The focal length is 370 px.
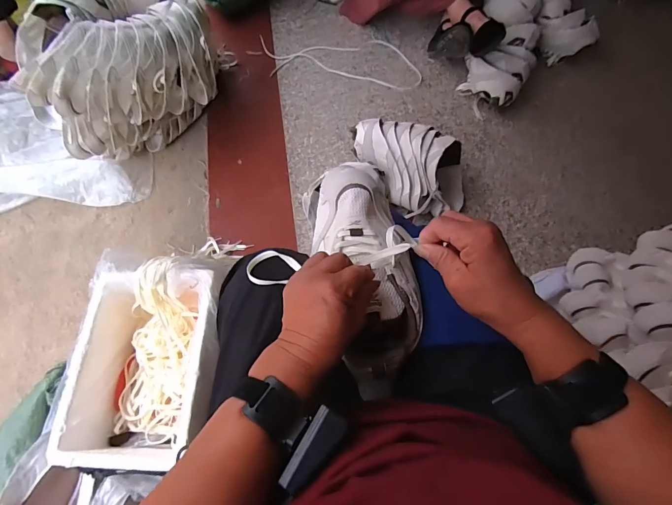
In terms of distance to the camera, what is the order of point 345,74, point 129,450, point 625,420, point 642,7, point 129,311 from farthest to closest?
1. point 642,7
2. point 345,74
3. point 129,311
4. point 129,450
5. point 625,420

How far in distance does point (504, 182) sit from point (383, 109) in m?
0.403

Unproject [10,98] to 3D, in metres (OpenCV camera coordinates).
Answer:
(-0.975, -0.460, 1.093)

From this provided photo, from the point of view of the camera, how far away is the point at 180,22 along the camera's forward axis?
31.23 inches

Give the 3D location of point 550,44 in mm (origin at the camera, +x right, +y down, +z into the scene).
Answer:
(659, -637, 1122)

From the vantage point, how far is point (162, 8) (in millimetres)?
786

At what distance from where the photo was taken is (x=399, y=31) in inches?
47.57

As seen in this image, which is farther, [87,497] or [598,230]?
[598,230]

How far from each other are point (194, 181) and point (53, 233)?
0.399m

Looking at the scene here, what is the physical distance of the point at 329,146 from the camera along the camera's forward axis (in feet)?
3.364

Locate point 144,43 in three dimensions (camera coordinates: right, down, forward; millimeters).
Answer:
(-396, -432, 756)

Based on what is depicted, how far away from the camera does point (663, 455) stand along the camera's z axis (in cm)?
24.3

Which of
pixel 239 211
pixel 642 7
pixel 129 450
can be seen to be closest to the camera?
pixel 129 450

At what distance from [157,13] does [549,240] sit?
3.436 feet

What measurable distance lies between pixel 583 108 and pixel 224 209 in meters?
1.117

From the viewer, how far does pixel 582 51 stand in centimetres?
115.2

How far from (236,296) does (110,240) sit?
674 mm

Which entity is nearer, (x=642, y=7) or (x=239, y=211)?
(x=239, y=211)

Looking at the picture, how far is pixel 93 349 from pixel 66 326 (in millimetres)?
277

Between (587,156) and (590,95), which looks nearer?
(587,156)

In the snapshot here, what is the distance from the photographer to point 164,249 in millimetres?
920

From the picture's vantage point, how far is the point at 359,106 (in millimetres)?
1079

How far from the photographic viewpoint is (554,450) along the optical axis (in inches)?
10.65
